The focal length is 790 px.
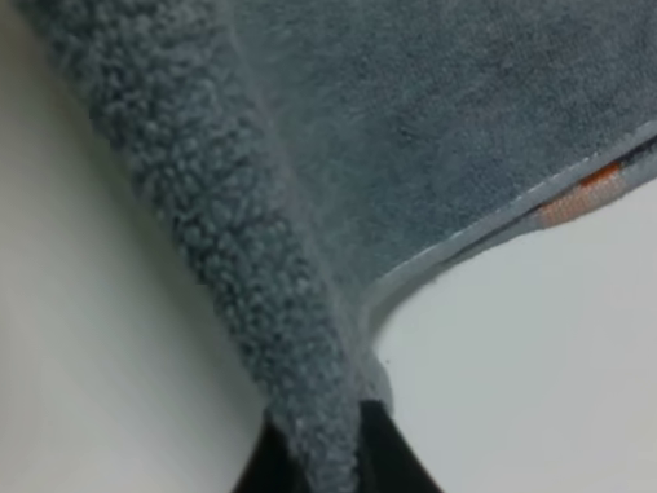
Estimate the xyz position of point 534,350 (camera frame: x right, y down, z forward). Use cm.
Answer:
(6.8, 3.4, 26.2)

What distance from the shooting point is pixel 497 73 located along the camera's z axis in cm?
24.5

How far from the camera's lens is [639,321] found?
0.268m

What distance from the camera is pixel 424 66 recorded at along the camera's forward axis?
0.791 ft

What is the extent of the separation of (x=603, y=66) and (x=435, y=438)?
12.8 cm

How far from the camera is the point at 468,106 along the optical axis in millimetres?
245

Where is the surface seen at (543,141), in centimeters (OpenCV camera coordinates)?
(6.7, -3.2, 24.9)

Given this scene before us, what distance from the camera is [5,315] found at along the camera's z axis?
0.241 meters

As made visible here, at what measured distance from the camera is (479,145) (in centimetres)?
24.6

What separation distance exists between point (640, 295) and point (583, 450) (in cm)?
5.5

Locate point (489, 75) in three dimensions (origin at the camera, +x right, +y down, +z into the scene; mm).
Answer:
(49, -52, 245)

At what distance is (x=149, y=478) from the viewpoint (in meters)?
0.245

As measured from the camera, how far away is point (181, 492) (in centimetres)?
24.6

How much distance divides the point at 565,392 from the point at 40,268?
173 mm

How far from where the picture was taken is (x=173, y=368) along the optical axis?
247 mm

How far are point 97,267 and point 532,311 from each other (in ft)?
0.464

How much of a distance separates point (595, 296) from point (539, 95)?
7.0cm

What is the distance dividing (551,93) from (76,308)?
16.2 centimetres
